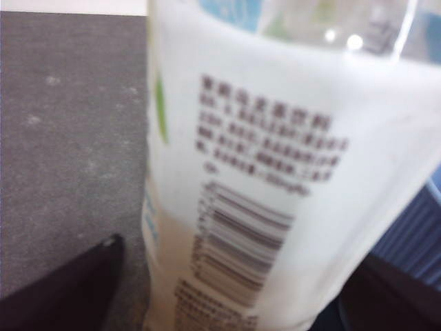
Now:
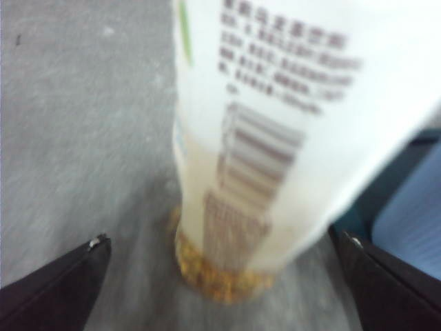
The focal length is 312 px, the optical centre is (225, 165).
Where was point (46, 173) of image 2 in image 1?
out of view
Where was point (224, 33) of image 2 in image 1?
moved
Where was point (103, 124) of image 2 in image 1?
[24, 224]
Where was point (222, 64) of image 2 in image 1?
moved
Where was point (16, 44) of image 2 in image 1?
out of view
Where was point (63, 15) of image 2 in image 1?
out of view
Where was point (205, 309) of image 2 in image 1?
out of view
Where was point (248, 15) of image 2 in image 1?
moved
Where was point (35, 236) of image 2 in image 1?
out of view
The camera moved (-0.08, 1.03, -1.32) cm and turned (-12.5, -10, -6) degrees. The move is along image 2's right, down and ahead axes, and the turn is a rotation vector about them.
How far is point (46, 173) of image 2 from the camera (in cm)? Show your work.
Same point in image 1: out of view, so can't triangulate
Depth by eye ≈ 21.2 cm
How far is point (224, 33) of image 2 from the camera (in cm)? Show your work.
Same point in image 1: it moved, so can't triangulate
Depth by eye ≈ 6.0 cm
